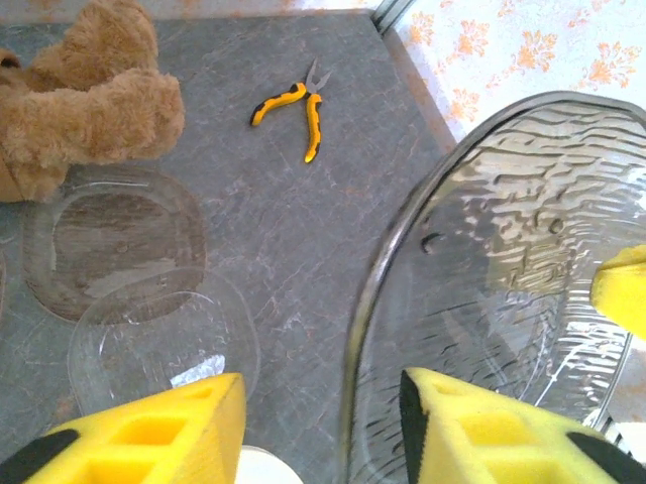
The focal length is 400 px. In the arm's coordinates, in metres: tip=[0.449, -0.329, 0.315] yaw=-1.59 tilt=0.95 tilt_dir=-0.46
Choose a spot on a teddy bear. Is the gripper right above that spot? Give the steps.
Teddy bear: at (93, 101)
Where the gripper would land: (146, 395)
Error right in the picture ≈ -0.078 m
Error up in the picture ≈ 0.188 m
Picture right, in the arm's axes = (cos(yaw), sin(yaw)) = (cos(-1.59), sin(-1.59)) = (-0.019, -1.000)
Picture up, in the arm's axes = (-sin(yaw), cos(yaw)) = (1.000, -0.019)
Move = error right * picture right + error up * picture up = -0.078 * (-0.019, -1.000) + 0.188 * (1.000, -0.019) = (0.189, 0.074) m
Target = tip + move = (0.449, -0.329) + (0.189, 0.074) = (0.638, -0.255) m
Distance to move = sqrt(0.189^2 + 0.074^2) = 0.203 m
Lined up (within 0.02 m)? 0.203 >= 0.02, so no
